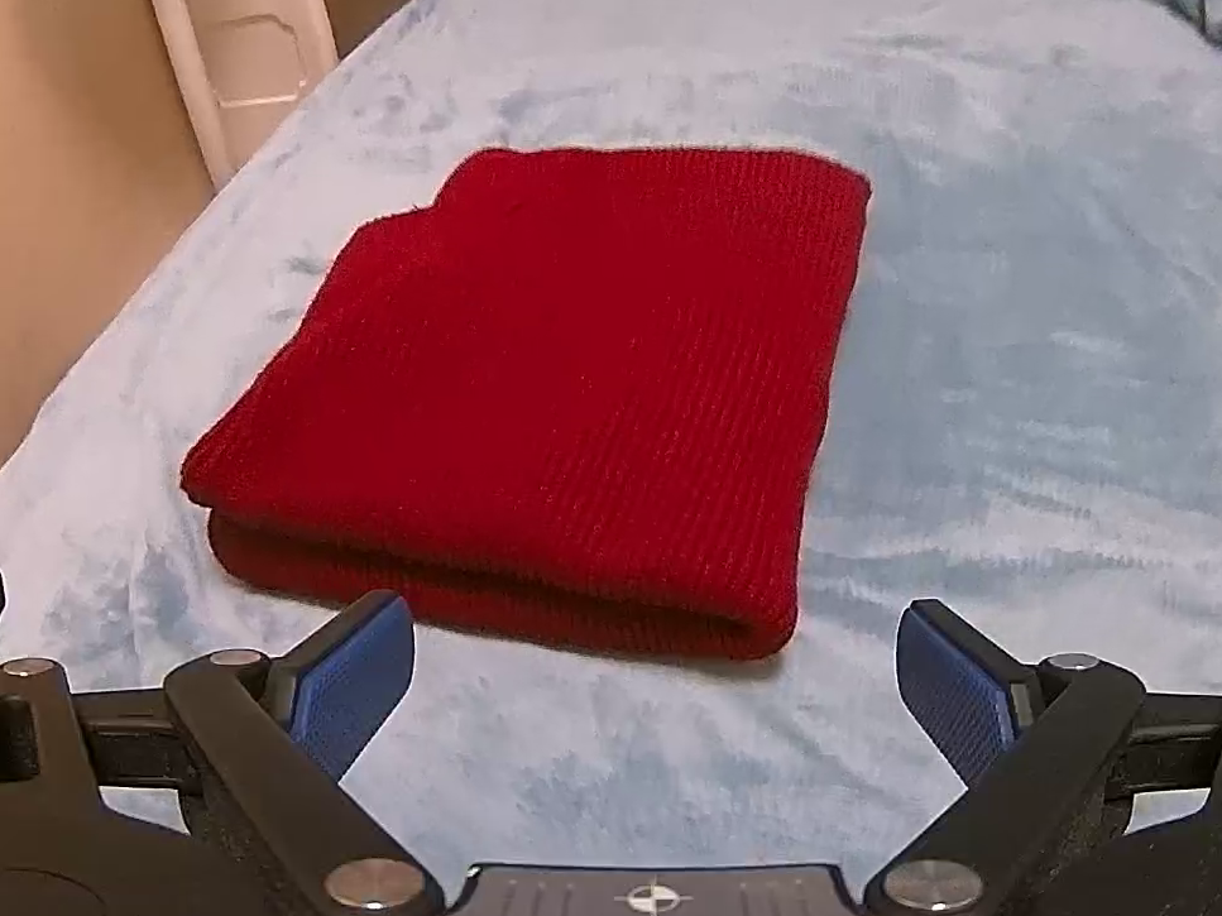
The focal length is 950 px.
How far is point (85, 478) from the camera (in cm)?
44.5
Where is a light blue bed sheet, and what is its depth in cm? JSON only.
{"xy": [1187, 392], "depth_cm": 44.7}
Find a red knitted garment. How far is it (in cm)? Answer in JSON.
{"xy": [541, 409], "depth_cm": 38.8}
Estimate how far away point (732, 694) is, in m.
0.346
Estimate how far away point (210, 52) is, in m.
1.113
